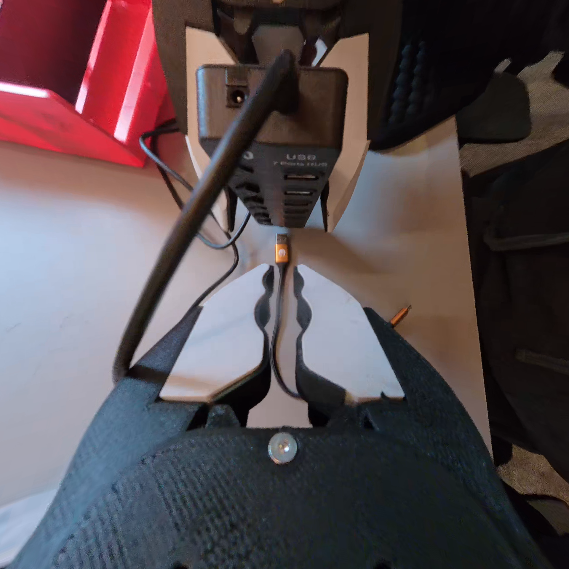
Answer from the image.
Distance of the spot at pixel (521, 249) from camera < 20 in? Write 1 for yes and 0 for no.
1
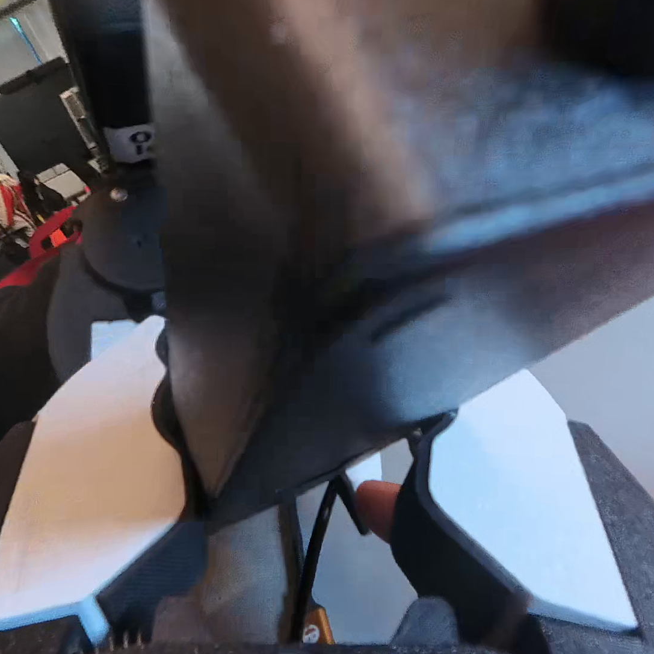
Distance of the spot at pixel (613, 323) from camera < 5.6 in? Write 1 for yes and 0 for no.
0
